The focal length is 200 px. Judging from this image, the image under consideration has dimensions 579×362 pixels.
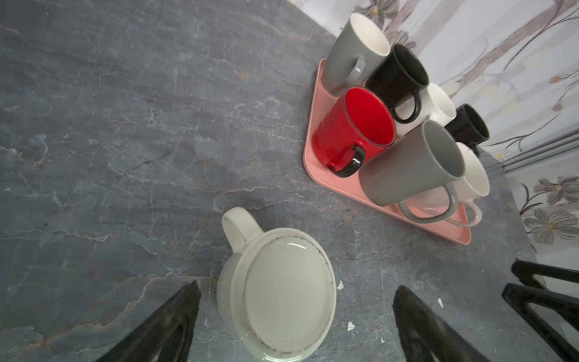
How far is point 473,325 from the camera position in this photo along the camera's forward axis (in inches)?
12.97

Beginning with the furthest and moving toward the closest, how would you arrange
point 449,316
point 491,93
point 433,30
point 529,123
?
point 529,123, point 491,93, point 433,30, point 449,316

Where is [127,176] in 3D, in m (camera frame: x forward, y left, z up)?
(0.193, 0.161, 0.002)

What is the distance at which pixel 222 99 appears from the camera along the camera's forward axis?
273 millimetres

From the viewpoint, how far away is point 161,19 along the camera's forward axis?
277 mm

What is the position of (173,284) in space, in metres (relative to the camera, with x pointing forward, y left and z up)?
(0.178, 0.109, -0.087)

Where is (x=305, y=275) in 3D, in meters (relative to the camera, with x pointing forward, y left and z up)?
(0.150, -0.007, -0.067)

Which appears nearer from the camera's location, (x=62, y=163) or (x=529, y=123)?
(x=62, y=163)

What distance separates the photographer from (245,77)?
0.307 meters

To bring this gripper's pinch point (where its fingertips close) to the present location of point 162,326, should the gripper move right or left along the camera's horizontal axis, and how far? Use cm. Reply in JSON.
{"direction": "left", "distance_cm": 4.5}

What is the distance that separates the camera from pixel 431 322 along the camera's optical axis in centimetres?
7.0

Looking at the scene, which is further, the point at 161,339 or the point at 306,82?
the point at 306,82

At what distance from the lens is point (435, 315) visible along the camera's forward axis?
0.075 metres

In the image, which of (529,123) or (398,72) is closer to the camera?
(398,72)

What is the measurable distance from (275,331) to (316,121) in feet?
0.911

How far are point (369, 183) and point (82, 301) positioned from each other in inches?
12.90

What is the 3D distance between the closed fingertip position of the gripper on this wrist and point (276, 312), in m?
0.051

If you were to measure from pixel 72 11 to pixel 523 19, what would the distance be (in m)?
0.789

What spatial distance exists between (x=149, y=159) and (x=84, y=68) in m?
0.114

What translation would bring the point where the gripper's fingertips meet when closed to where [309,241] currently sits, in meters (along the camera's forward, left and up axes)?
(0.068, -0.011, 0.004)

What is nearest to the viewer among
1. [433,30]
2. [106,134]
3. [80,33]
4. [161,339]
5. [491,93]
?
[161,339]

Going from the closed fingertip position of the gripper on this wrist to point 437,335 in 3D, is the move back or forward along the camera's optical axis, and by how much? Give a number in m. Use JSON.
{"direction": "back", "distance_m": 0.028}

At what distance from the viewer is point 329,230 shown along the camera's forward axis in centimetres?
27.3

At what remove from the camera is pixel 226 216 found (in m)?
0.170

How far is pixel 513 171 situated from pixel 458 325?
689mm

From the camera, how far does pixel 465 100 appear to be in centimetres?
59.4

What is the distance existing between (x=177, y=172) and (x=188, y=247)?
0.074 meters
